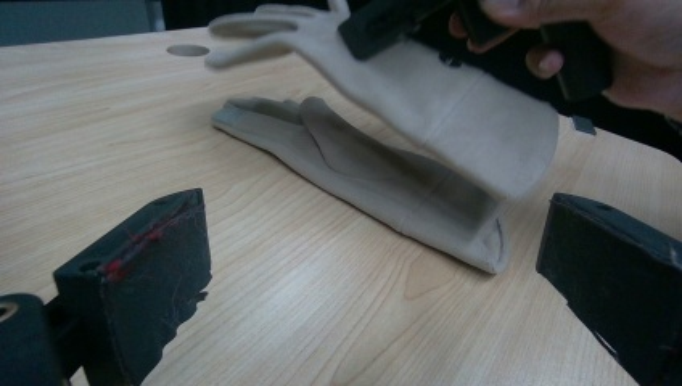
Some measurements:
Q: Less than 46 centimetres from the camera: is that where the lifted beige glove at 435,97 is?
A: Yes.
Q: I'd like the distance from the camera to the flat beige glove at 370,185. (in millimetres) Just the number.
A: 251
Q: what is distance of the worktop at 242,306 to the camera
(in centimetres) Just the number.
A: 16.2
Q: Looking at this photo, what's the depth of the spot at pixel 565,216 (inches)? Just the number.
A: 3.2
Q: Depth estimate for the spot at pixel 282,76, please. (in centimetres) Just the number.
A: 40.0
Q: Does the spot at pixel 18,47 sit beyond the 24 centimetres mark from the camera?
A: Yes.
